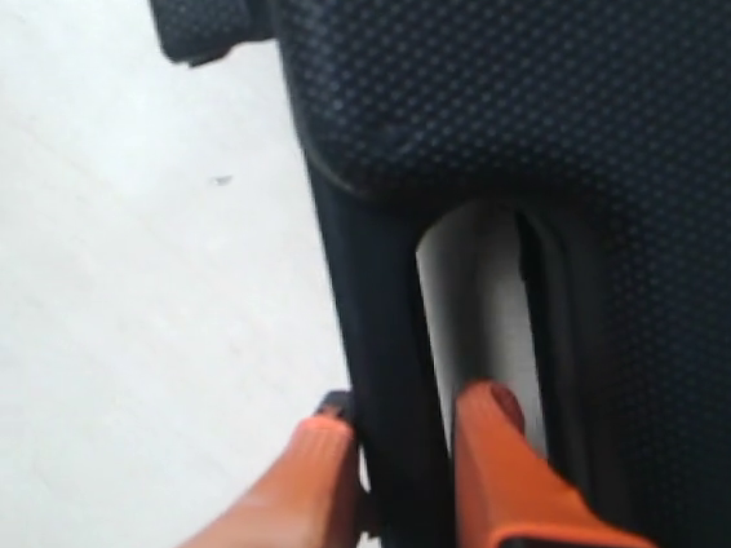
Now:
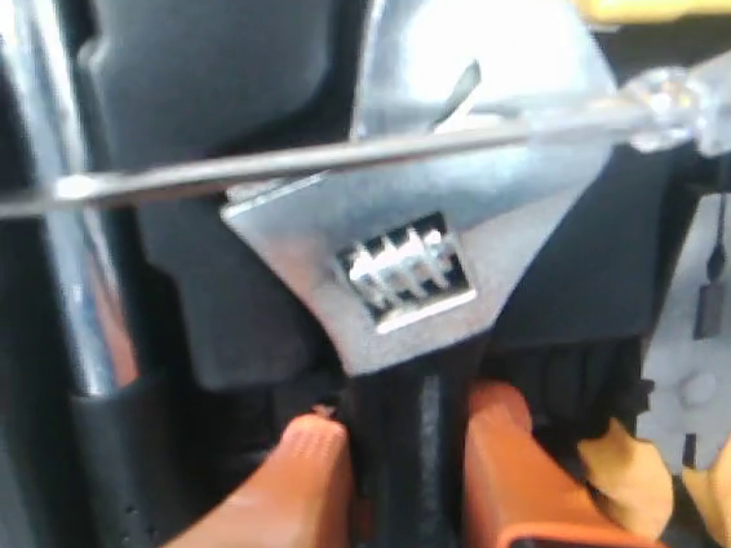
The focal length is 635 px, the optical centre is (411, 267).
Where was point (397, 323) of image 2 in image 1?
out of view
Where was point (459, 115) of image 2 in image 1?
out of view
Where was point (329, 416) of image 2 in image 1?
on the gripper
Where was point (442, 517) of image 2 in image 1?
moved
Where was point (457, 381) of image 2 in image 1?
moved
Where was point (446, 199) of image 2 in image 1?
out of view
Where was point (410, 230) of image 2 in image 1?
out of view
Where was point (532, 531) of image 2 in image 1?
on the gripper
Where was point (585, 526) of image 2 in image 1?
on the gripper
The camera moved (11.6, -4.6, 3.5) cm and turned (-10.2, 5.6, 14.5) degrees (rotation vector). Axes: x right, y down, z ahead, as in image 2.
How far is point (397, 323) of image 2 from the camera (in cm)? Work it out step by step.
Match in image 1: out of view, so can't triangulate
Estimated depth ~ 9.4 cm
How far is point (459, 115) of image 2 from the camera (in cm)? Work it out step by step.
Match in image 1: out of view, so can't triangulate
Estimated depth ~ 8.3 cm
